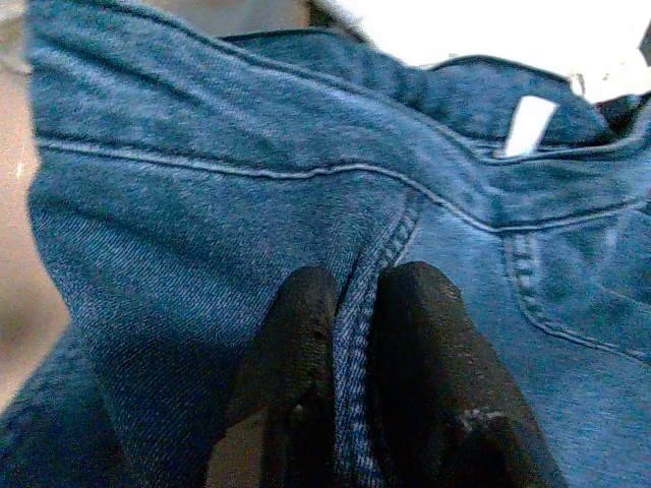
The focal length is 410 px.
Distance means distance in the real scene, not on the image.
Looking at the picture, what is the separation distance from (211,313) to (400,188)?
63 millimetres

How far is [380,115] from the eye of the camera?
124 mm

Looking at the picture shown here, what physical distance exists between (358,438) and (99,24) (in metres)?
0.116

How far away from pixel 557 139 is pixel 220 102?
0.120m

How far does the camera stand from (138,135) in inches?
4.16

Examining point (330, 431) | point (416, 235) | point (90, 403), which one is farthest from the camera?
point (416, 235)

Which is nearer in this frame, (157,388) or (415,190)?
(157,388)

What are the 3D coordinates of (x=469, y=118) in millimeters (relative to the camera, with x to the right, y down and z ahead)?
(50, -42, 139)

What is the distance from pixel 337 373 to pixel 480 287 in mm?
67

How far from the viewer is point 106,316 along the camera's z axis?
9.0 cm

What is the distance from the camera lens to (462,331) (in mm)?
66

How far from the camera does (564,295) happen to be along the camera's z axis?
13.1 centimetres

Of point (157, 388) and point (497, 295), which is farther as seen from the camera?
point (497, 295)

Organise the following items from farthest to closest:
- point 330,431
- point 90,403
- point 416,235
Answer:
1. point 416,235
2. point 90,403
3. point 330,431

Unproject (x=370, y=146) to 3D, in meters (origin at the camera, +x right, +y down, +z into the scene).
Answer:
(0.014, -0.028, 0.120)

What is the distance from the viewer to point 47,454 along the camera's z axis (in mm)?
80

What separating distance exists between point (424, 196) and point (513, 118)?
0.052 metres

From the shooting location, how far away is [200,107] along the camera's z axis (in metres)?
0.112

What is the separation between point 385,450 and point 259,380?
0.089 ft

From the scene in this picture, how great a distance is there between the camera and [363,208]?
111 mm

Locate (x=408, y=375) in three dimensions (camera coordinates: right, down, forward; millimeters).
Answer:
(14, 22, 66)

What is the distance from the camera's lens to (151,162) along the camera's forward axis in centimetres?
10.6

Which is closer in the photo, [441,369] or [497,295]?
[441,369]
